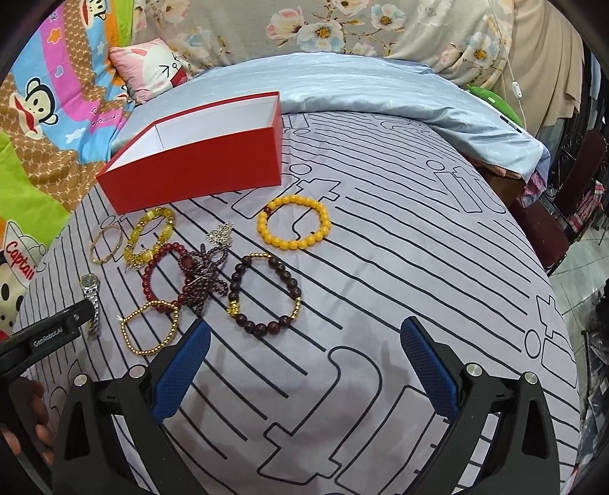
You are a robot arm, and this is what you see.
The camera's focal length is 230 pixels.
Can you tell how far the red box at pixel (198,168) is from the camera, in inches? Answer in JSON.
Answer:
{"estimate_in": 8.2}
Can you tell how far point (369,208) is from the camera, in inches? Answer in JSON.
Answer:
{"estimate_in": 8.3}
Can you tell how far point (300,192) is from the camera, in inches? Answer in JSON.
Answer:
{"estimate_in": 9.1}
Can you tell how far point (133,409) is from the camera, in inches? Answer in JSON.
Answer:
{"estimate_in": 1.7}
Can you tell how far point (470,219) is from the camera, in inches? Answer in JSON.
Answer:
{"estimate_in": 7.7}
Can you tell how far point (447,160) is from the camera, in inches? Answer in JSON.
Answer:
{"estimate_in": 10.6}
